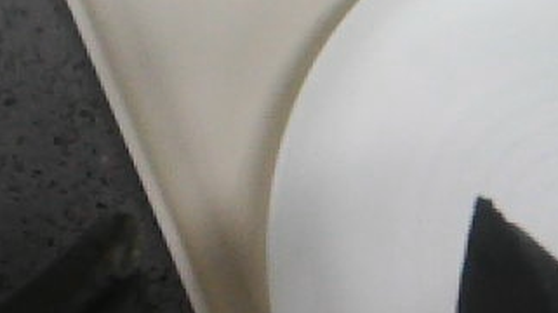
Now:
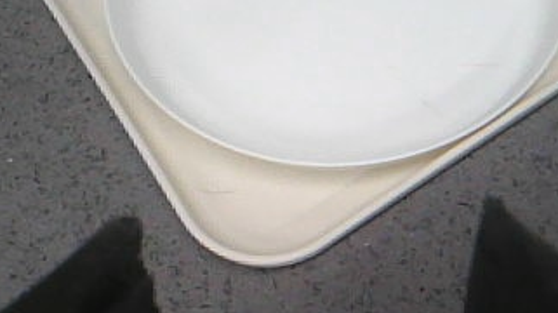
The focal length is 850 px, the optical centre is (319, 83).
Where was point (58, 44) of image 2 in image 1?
[154, 268]
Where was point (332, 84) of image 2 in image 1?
out of view
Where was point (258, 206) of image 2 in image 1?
out of view
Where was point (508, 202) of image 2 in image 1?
out of view
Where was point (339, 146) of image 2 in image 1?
out of view
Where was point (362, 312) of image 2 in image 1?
out of view
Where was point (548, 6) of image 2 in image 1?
out of view
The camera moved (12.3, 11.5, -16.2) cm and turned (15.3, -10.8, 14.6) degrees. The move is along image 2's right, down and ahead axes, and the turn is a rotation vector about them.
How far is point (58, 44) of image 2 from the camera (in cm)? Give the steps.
Match in image 1: (154, 268)
Lens distortion: small
With the camera's turn undone = (154, 268) rotated by (-15.3, 10.8, -14.6) degrees = (394, 540)
Shift in y = 540 − 44 = 496 px
Pixels from centre = 540 − 83 = 457 px
Depth = (focal length × move down − pixels from centre × move ahead) / shift = (850 × 11.5 − 457 × (-16.2)) / 496 = (9775 − (-7403.4)) / 496 = 17178.4 / 496 = 34.6 cm
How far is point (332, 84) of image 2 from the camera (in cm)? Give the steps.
Match in image 1: out of view, so can't triangulate
Depth by eye ≈ 32.4 cm
